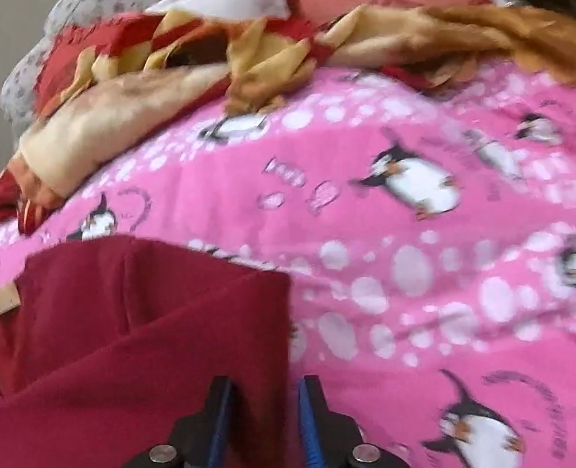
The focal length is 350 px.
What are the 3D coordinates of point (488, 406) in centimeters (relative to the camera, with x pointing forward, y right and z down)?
(12.8, 9.4, 7.4)

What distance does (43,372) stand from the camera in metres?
0.17

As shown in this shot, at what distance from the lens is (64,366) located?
0.477 ft

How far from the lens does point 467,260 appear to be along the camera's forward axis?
15.5 centimetres

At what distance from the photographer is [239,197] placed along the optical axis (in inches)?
7.56

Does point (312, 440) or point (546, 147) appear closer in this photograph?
point (312, 440)

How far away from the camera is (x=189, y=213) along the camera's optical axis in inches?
7.53

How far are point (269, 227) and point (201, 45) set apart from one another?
0.689ft

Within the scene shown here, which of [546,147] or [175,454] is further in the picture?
[546,147]

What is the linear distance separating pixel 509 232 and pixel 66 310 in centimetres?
23.6

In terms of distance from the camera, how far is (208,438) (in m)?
0.08

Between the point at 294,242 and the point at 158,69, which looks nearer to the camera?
the point at 294,242

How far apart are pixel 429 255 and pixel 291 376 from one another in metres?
0.09

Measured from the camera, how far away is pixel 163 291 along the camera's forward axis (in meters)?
0.15

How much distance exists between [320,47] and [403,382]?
28.5 cm

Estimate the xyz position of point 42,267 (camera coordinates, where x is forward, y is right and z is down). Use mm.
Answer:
(183, -153, 15)

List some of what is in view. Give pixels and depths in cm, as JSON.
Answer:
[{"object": "crumpled red-and-gold blanket", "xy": [211, 54], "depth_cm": 28.9}]

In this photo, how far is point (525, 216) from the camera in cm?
15.4
